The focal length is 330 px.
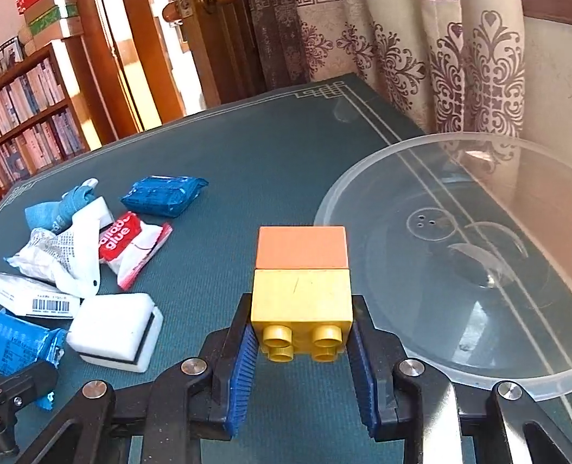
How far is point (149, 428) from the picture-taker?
0.058m

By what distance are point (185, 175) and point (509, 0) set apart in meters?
0.376

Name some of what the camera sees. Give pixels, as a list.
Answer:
- clear plastic dish (571,370)

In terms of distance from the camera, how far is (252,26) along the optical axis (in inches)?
33.24

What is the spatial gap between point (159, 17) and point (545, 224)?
9.076 feet

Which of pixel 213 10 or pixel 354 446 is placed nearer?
pixel 354 446

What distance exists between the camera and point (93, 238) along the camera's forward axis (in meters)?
0.255

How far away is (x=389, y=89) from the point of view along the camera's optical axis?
38.3 cm

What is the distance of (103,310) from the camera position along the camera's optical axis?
197 mm

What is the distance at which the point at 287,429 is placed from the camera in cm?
14.6

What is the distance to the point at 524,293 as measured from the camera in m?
0.164

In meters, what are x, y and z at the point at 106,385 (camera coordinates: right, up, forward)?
(-0.046, -0.040, 0.070)

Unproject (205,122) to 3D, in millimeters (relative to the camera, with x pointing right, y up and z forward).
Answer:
(-131, 176, 509)

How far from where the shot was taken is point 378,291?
19.7cm

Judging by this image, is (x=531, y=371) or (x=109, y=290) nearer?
(x=531, y=371)

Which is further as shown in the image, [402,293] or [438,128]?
[438,128]

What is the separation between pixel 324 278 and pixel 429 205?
0.567ft

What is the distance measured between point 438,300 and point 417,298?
1.3 cm
